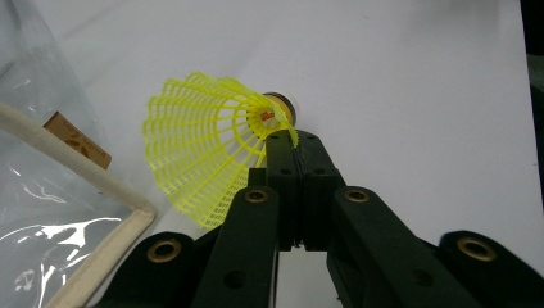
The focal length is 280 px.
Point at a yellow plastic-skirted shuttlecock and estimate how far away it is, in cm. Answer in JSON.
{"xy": [205, 145], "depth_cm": 14.5}
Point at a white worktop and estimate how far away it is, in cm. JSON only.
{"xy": [416, 96], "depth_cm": 18.1}
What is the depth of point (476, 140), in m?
0.157
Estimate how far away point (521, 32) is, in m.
0.222
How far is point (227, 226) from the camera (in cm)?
6.3
